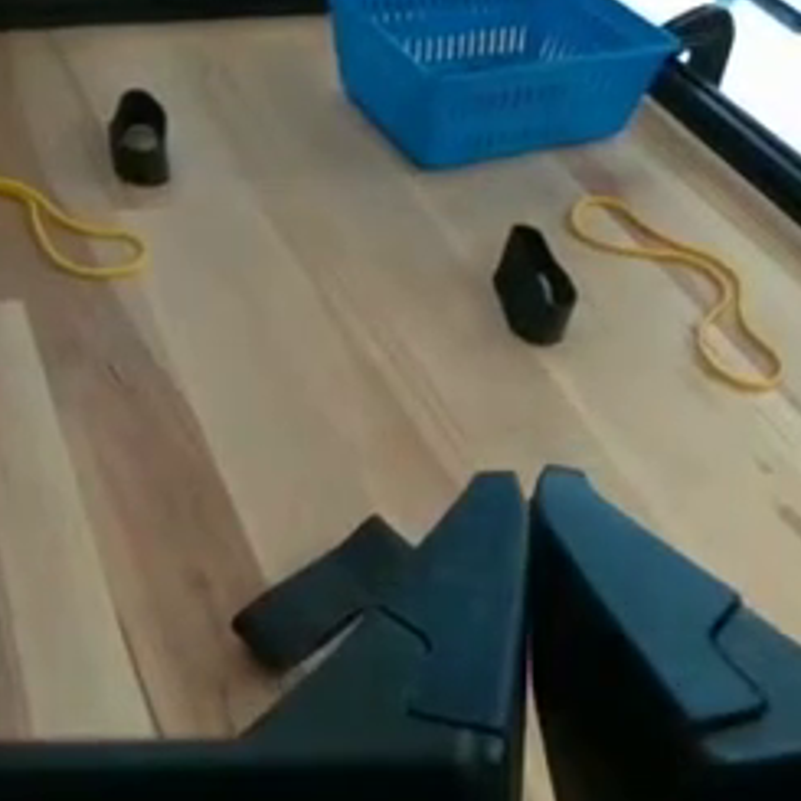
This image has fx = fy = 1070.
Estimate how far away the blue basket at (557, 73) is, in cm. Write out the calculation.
Physical size ~ 17.0 cm
Edge pixels: (340, 75), (676, 42)
Apparent size = sqrt((676 - 340)**2 + (75 - 42)**2) = 338 px
Distance from the camera = focal length * physical size / apparent size = 1070 * 17.0 / 338 = 53.8 cm
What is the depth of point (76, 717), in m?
0.28
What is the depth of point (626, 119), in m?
0.56
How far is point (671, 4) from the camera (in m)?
3.02
